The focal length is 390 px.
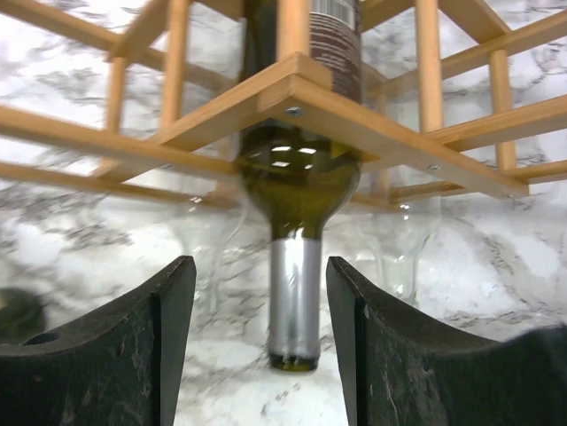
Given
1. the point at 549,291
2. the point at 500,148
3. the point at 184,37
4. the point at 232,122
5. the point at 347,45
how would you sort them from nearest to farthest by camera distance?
the point at 232,122
the point at 347,45
the point at 184,37
the point at 500,148
the point at 549,291

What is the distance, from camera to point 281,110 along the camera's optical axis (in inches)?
5.76

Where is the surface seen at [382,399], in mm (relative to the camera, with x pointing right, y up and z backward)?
(19, -36, -75)

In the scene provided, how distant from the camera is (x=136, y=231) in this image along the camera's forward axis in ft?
1.24

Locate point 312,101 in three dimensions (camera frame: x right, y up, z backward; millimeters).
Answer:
(10, 40, -140)

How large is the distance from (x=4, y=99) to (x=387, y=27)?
414mm

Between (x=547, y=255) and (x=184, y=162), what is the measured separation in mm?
331

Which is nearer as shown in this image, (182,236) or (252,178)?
(252,178)

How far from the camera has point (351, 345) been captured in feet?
0.34

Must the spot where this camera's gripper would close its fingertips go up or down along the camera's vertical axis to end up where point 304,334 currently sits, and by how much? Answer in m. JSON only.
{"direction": "down", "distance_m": 0.042}

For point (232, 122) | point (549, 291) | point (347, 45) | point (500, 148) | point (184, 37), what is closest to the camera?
point (232, 122)

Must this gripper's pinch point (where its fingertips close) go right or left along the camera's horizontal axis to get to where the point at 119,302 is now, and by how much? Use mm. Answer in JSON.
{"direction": "left", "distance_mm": 35}

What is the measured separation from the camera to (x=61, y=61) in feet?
1.36

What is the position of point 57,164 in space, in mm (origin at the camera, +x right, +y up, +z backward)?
(-237, 51, -395)

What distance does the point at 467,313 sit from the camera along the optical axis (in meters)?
0.35

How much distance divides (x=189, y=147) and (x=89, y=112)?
256mm

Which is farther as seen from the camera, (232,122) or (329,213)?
(329,213)

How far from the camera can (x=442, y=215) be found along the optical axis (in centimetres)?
36.4

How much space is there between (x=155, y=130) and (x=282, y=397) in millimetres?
287

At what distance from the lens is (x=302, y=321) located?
197 mm

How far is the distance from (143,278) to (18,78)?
26.8 centimetres

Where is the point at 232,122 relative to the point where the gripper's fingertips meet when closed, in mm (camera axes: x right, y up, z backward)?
(-15, 61, -29)

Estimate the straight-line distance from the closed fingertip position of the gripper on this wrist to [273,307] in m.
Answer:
0.06

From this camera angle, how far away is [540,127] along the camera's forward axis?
0.581 feet

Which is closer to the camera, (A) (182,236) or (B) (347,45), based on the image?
(B) (347,45)

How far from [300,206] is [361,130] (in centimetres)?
5.7

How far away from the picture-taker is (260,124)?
203mm
